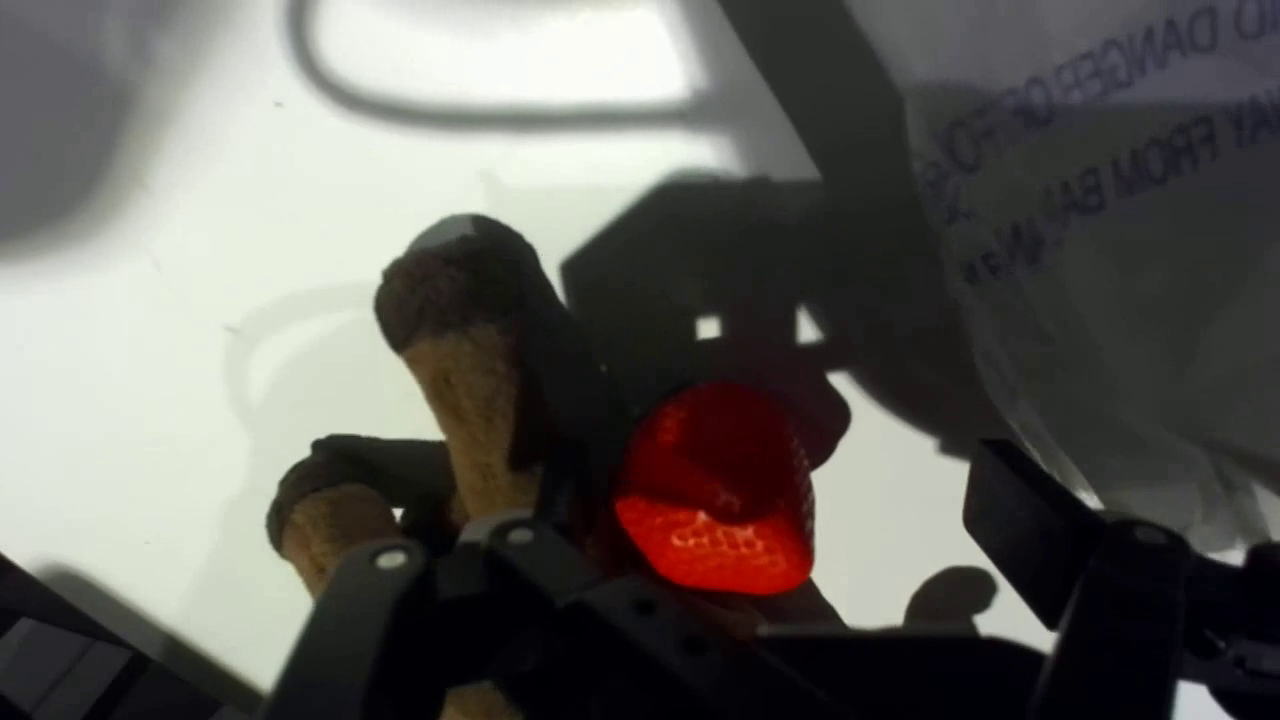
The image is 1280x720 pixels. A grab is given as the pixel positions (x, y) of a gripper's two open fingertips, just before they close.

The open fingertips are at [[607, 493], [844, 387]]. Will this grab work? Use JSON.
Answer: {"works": false, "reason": "blocked"}

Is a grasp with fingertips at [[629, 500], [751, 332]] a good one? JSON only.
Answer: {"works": false, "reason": "blocked"}

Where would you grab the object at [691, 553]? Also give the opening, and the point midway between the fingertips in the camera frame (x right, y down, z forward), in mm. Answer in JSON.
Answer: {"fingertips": [[594, 370], [830, 515]], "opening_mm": 68, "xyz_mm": [17, 19, 168]}

